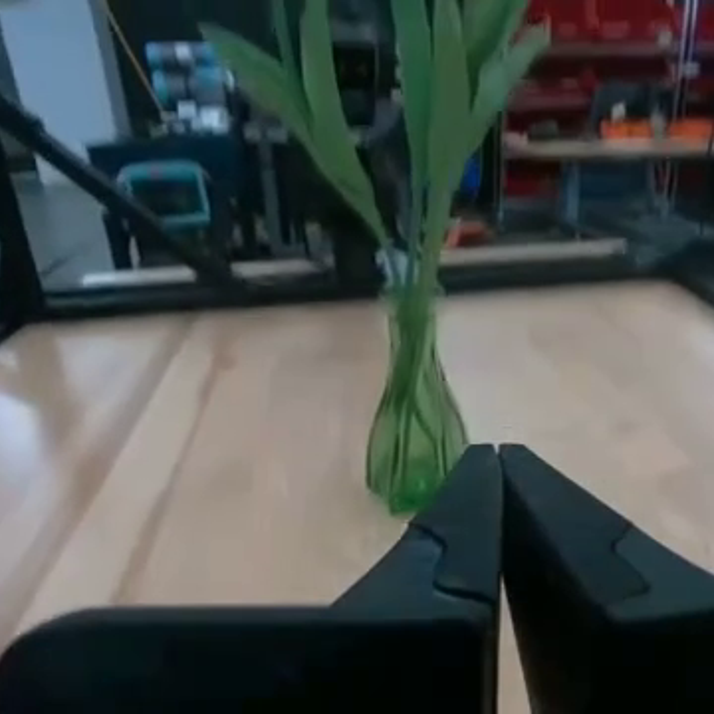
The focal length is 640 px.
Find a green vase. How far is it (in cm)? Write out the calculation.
Pixel: (417, 445)
Edges: (407, 512), (436, 322)
Size in pixels = sqrt((436 - 407)^2 + (512 - 322)^2) = 192 px
Physical size ≈ 11.2 cm
Depth = focal length * physical size / size in pixels = 640 * 11.2 / 192 = 37.3 cm
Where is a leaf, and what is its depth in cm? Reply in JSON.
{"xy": [258, 72], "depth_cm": 25.5}
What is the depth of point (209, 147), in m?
2.53
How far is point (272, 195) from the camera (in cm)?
266.9
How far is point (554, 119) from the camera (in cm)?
420.8
